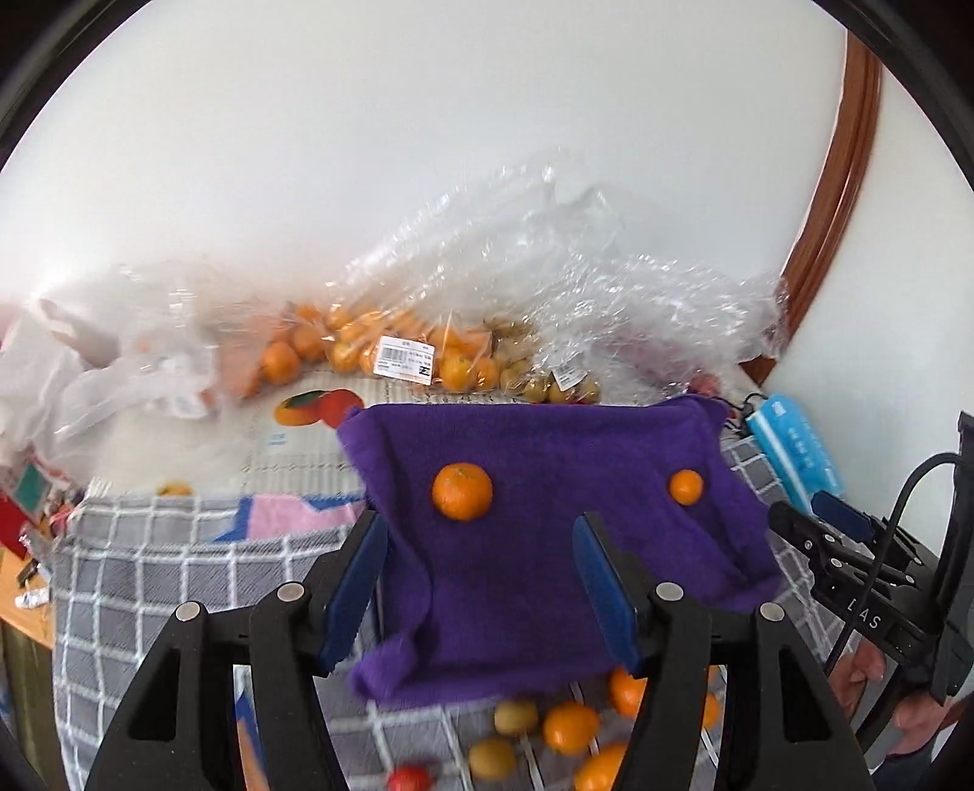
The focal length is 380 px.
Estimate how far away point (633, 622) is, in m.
0.066
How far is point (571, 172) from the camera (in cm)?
32.5
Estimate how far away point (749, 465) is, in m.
0.354
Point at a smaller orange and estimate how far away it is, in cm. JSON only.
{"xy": [686, 487], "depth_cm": 29.4}
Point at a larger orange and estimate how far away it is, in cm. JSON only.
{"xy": [462, 491], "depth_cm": 24.6}
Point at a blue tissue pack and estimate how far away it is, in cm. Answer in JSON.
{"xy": [791, 443], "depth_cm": 33.1}
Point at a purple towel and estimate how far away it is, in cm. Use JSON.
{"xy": [548, 547], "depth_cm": 25.8}
